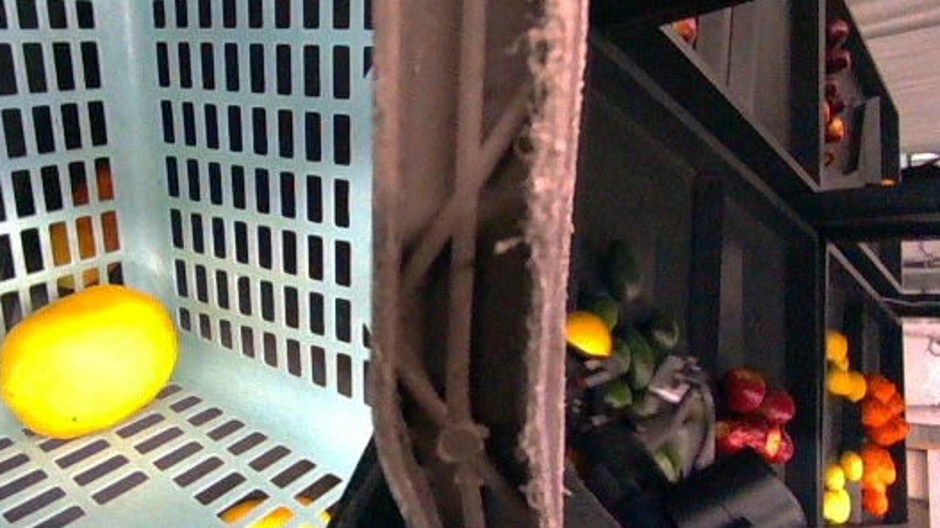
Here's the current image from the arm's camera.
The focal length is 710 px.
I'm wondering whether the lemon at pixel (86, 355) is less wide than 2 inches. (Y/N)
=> N
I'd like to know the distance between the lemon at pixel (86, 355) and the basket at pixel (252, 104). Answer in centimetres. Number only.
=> 12.8
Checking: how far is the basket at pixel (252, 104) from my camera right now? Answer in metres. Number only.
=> 0.298
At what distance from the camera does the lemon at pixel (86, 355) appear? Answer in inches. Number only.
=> 12.0
